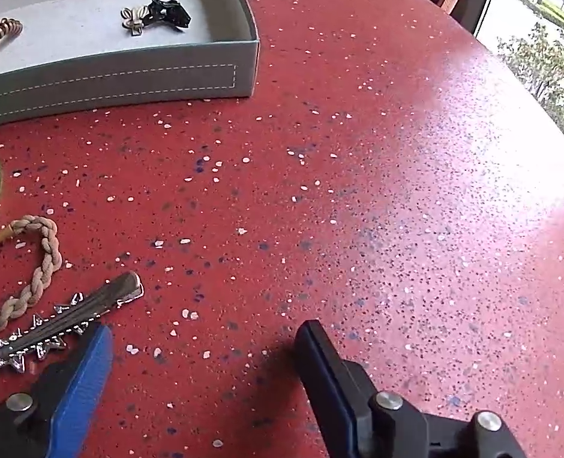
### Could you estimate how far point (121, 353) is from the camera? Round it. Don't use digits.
Eleven centimetres

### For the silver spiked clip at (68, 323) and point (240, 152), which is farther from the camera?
Point (240, 152)

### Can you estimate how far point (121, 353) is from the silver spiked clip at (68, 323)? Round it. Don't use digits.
Two centimetres

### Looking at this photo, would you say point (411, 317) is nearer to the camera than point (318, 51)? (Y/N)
Y

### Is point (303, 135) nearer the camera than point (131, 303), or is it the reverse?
Point (131, 303)

